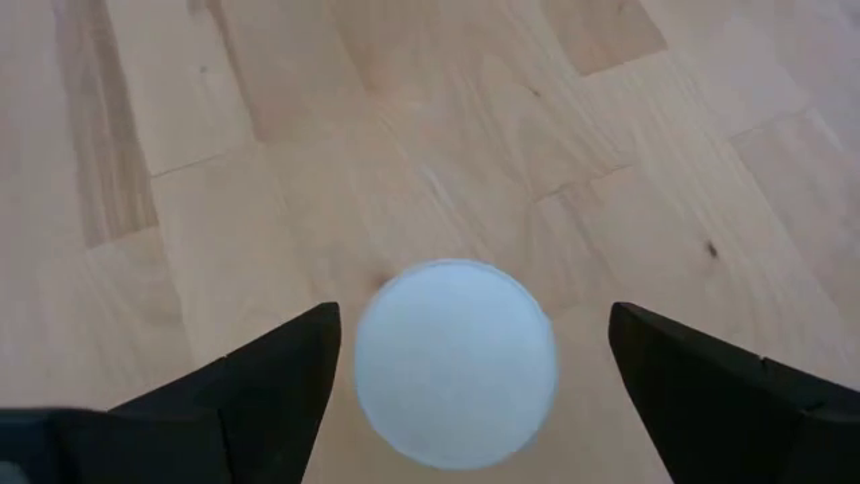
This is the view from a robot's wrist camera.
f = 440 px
Q: lateral offset of the smooth round white cap from the end effector's fingertips.
Left by 0.005 metres
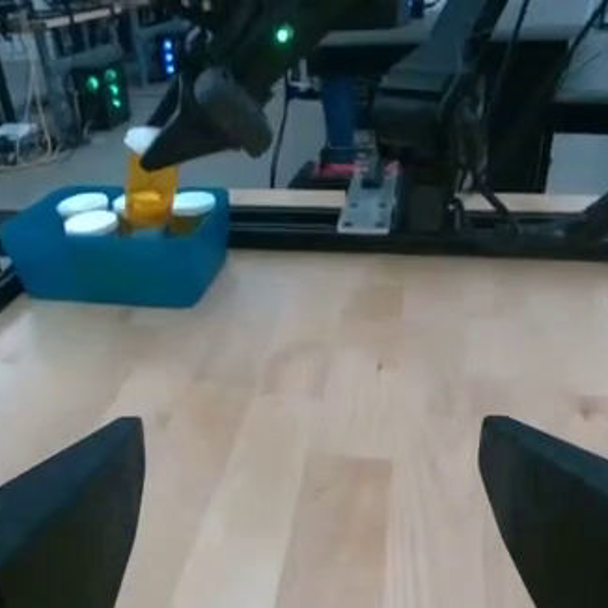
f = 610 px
Q: lateral offset of the blue bin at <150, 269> from the end effector's fingertips.
A. left by 0.103 metres
B. right by 0.103 metres
A.
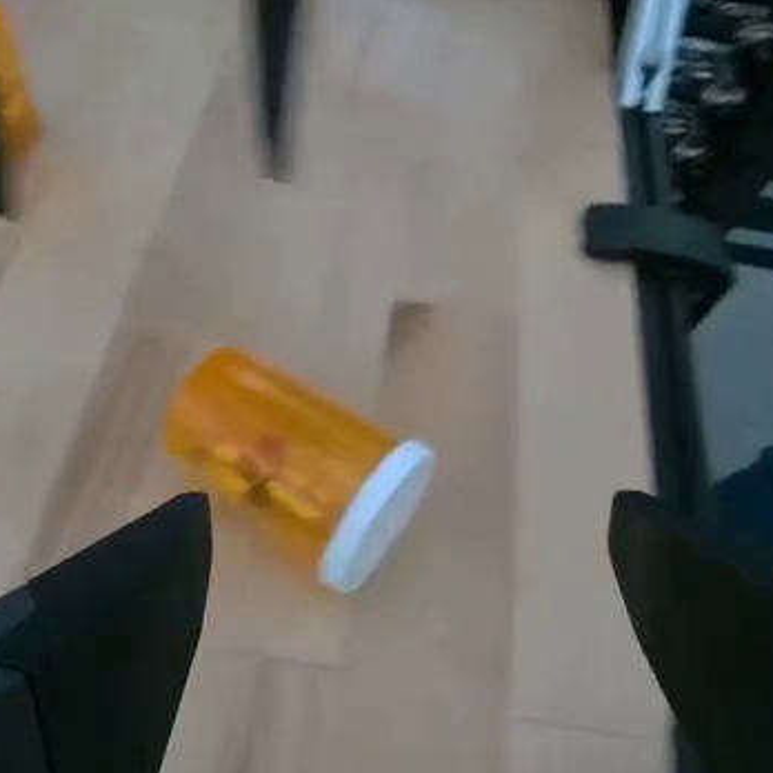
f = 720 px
Q: lateral offset of the white cap from the end effector's fingertips.
Left by 0.002 metres
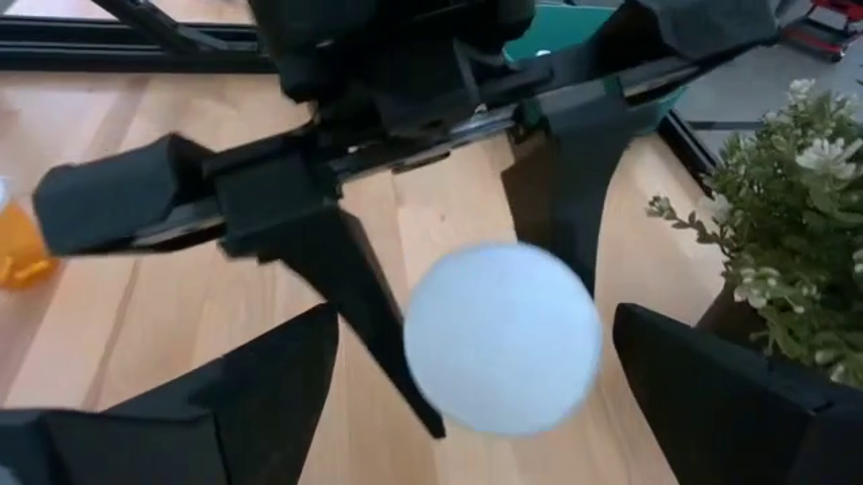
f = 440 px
Q: lateral offset of the bottle at <28, 264> from the end effector's fingertips.
A. right by 0.275 metres
B. left by 0.275 metres
B.
